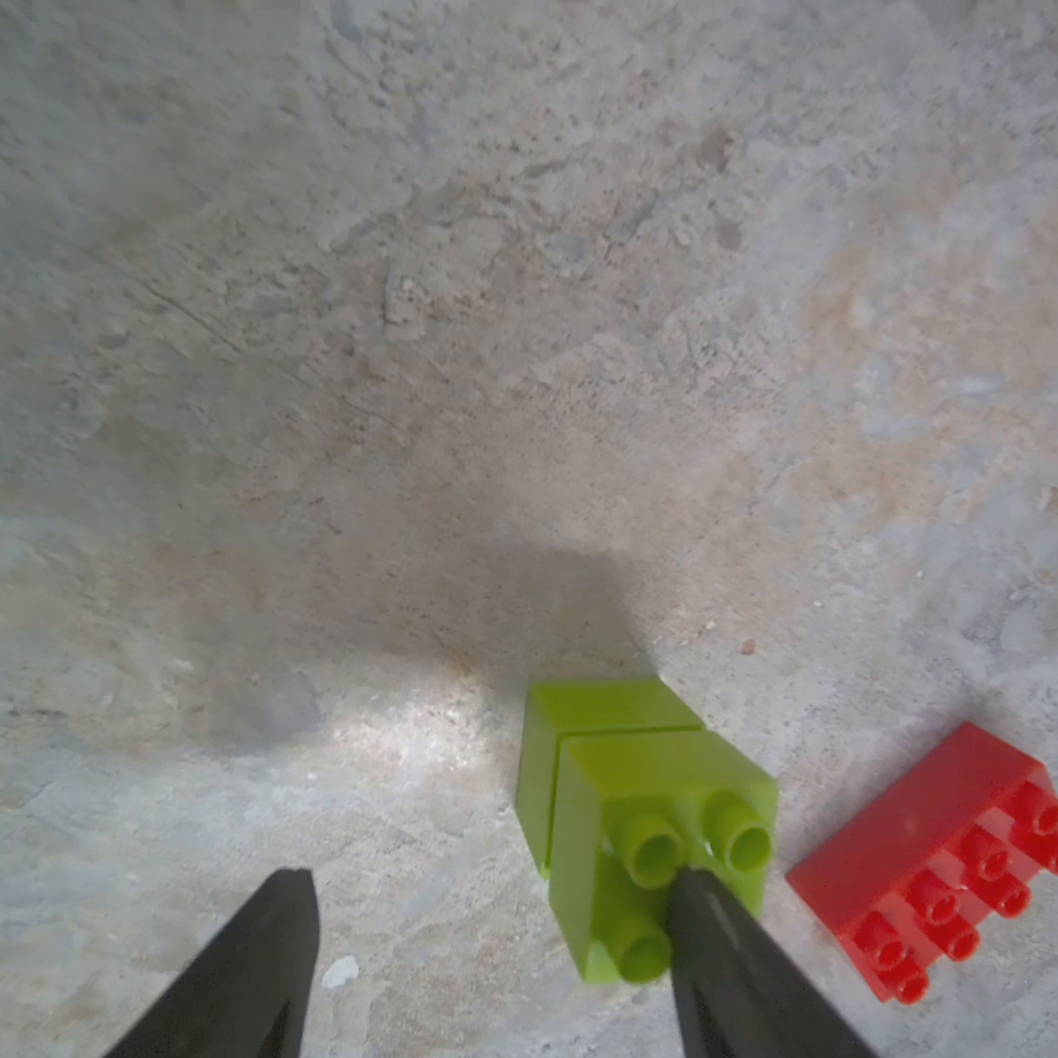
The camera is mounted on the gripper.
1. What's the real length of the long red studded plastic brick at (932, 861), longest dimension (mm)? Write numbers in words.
Sixty-two millimetres.
